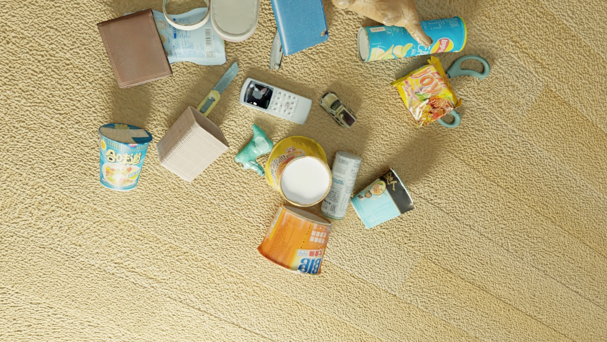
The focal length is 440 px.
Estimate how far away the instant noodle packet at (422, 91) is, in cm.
93.1
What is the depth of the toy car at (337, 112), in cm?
92.5
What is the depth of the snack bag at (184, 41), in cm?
82.3
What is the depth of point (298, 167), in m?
0.859
